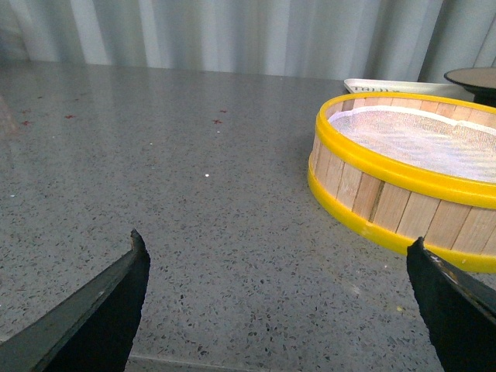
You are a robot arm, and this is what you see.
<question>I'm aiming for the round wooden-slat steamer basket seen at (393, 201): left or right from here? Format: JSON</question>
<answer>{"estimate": "right"}</answer>
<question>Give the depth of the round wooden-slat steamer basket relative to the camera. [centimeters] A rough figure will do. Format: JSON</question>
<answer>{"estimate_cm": 22}</answer>
